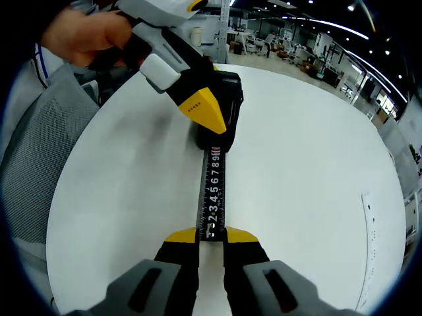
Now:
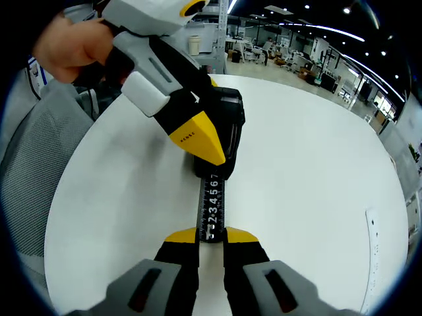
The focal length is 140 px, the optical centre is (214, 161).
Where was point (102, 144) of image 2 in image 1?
[108, 127]
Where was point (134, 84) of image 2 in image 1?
[152, 63]
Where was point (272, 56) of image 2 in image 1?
[275, 49]
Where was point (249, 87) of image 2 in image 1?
[250, 76]
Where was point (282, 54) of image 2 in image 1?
[285, 47]
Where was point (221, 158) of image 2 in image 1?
[223, 127]
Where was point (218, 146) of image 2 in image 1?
[220, 116]
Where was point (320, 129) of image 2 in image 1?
[318, 117]
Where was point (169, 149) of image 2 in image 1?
[174, 128]
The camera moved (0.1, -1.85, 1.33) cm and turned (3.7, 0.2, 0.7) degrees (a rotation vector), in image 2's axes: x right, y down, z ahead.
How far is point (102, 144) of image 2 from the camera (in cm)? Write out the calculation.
In image 1: (108, 127)
Lens distortion: too large to triangulate
Depth by eye: about 18.9 cm
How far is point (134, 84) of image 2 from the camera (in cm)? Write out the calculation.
In image 1: (152, 63)
Lens distortion: too large to triangulate
Depth by eye: about 6.5 cm
